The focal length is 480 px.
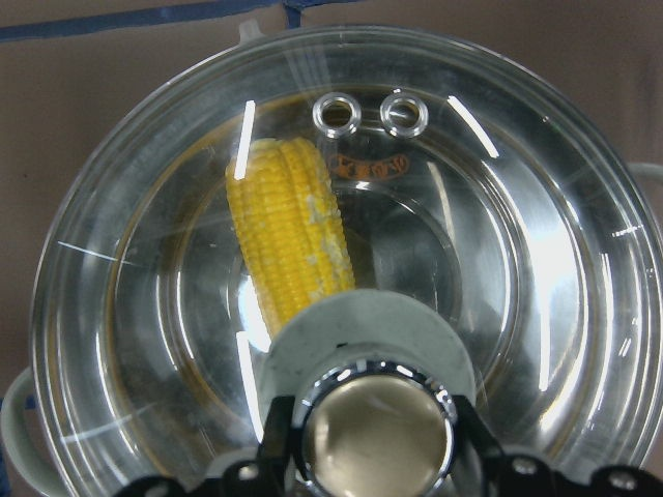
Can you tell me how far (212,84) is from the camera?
18.0 centimetres

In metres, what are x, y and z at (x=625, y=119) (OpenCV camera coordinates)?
(0.187, -0.083, 0.308)

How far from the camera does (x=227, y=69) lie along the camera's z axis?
0.582 feet

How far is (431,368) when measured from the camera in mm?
148

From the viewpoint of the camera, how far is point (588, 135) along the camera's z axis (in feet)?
0.59

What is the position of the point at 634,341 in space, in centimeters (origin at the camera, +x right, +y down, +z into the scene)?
(12.2, 3.8, 19.5)

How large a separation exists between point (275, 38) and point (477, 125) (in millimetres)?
88

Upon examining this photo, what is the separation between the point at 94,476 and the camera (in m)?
0.19

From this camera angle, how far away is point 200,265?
0.800ft

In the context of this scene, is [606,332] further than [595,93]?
No

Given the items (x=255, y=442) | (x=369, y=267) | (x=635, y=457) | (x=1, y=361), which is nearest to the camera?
(x=635, y=457)

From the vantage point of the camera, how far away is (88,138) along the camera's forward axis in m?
0.30

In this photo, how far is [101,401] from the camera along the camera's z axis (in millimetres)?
197

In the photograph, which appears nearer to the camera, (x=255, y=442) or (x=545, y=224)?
(x=545, y=224)

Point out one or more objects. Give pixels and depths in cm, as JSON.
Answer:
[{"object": "lid", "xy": [496, 206], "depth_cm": 23.6}]

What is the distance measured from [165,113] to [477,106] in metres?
0.12

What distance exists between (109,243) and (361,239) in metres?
0.14

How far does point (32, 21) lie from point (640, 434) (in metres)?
0.39
